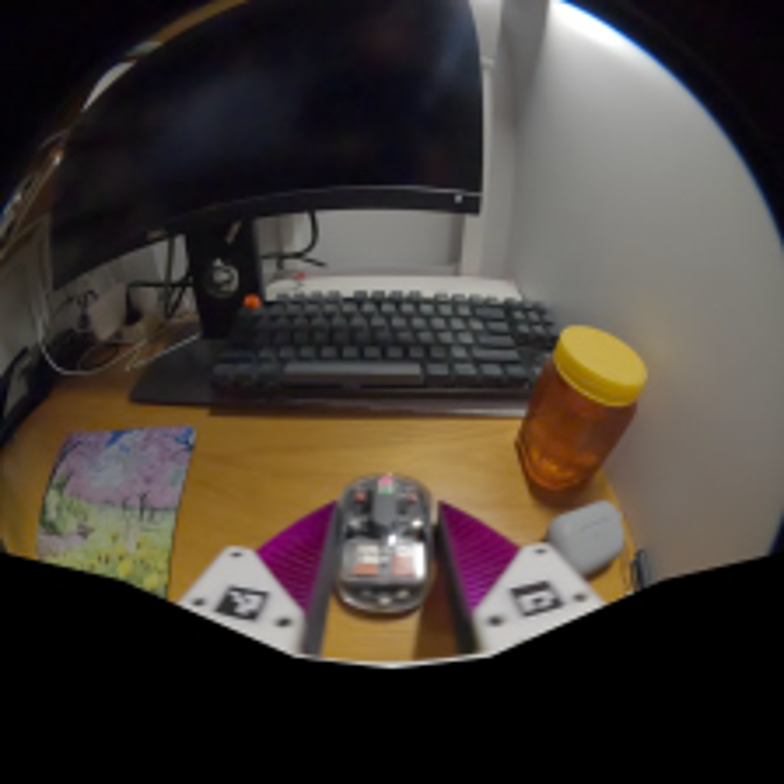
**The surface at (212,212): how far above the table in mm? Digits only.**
190

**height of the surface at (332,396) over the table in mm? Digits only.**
22

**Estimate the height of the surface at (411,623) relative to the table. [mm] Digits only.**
0

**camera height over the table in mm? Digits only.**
203

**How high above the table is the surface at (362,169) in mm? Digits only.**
209

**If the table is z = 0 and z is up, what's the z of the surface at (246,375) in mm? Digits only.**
47

